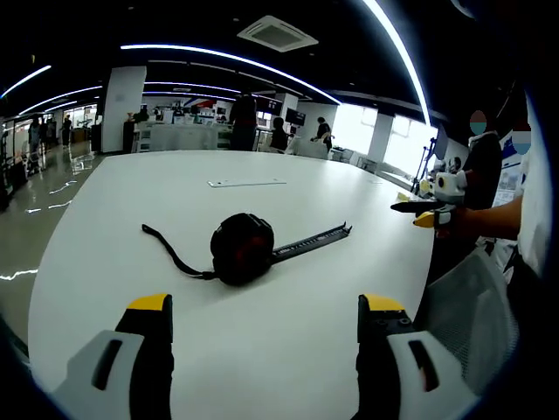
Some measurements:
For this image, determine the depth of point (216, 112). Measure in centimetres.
roughly 571.5 cm
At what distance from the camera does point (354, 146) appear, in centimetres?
roughly 573.5 cm
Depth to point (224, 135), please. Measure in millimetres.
roughly 3095 mm
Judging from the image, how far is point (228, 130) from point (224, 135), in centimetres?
roughly 11.6 cm
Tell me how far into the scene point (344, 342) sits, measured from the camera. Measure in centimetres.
roughly 17.4 cm
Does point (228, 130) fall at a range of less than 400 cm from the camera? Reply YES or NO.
YES
